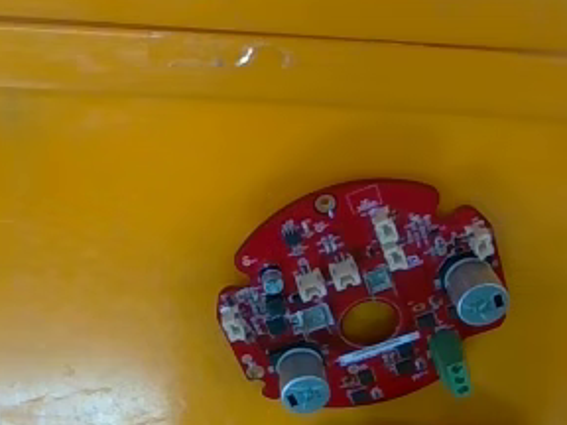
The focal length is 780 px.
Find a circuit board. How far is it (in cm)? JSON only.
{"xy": [323, 256], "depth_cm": 24.2}
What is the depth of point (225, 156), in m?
0.24
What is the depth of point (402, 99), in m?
0.17
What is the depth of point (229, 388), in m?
0.27
